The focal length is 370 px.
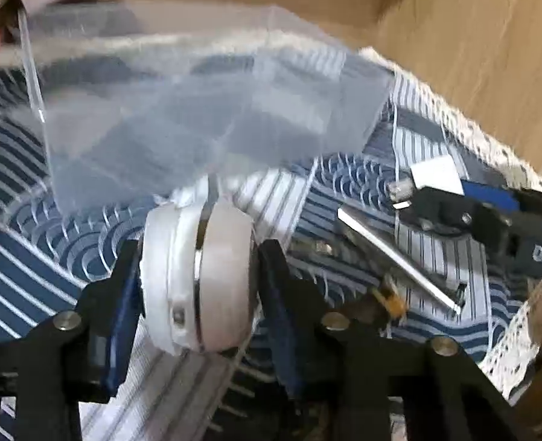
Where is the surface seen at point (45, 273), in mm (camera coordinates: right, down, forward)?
(-109, 30, 159)

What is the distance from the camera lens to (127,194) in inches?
7.80

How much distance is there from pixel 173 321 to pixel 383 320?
0.130 metres

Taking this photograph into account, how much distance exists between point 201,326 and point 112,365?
3.6cm

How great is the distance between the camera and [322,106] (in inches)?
9.55

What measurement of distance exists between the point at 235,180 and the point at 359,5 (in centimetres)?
41.1

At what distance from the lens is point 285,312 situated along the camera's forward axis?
0.086m

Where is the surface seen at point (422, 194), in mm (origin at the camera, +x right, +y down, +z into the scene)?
(88, -12, 202)

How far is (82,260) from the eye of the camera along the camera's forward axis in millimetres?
172

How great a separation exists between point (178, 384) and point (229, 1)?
433 mm

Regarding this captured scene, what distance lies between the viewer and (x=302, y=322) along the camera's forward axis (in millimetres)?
82

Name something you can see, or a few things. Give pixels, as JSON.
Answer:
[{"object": "chrome band", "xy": [200, 281]}]

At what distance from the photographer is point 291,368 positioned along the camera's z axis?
74mm

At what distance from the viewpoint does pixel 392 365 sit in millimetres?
73

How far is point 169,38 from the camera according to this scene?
318 millimetres

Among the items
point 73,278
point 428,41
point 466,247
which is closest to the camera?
point 73,278

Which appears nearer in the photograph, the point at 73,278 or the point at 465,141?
the point at 73,278

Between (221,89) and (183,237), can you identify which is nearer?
(183,237)
